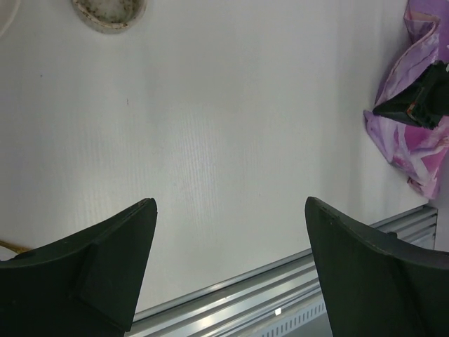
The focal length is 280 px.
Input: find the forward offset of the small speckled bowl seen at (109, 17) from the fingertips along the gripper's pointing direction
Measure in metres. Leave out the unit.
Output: 0.233
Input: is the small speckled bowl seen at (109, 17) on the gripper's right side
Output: No
